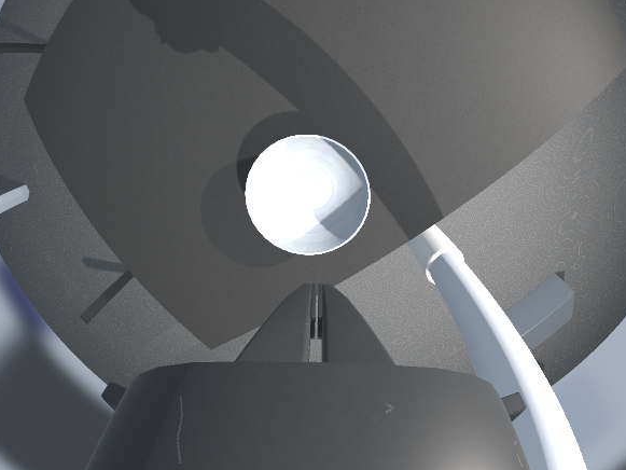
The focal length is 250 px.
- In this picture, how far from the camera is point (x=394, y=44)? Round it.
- It's about 0.32 metres away.
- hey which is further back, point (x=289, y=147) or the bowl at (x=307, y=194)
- My answer is the bowl at (x=307, y=194).
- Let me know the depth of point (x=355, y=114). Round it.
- Somewhere near 0.38 metres.
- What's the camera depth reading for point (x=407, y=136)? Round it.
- Maybe 0.39 metres.
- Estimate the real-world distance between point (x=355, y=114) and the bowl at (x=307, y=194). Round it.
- 0.16 metres or so.
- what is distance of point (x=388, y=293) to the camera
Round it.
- Roughly 1.39 metres from the viewpoint.
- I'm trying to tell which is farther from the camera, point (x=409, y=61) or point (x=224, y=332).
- The farther one is point (x=224, y=332).
